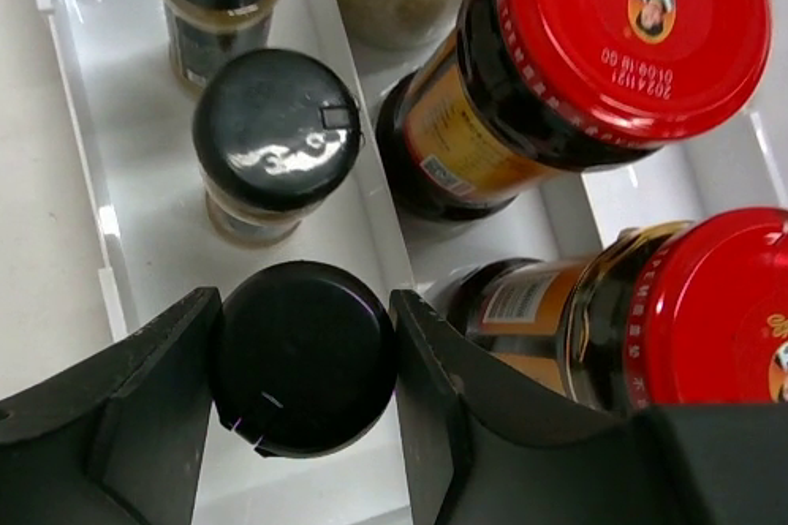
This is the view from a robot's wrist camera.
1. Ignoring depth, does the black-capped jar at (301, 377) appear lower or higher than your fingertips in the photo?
lower
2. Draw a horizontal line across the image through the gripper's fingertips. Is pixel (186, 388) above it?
no
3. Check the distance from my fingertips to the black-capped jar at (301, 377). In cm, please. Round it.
3 centimetres
